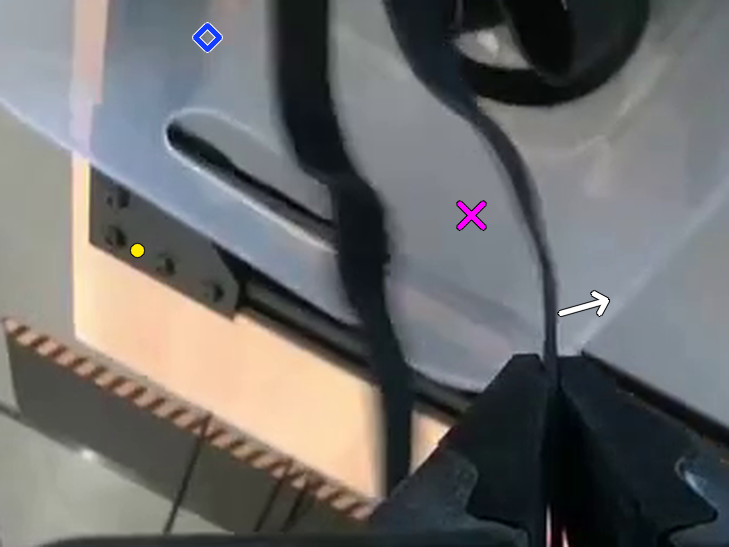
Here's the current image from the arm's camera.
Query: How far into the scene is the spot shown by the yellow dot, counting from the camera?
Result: I'd estimate 27.2 centimetres.
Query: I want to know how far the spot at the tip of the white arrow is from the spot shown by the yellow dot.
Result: Estimated: 16.9 centimetres.
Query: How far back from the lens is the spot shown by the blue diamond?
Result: The spot shown by the blue diamond sits about 22.1 centimetres away.
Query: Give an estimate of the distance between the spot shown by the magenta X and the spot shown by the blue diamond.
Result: About 9.6 centimetres, straight-line.
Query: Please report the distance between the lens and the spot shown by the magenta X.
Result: It's roughly 21.6 centimetres from the lens.
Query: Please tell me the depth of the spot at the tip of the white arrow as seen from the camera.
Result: 21.2 centimetres from the camera.
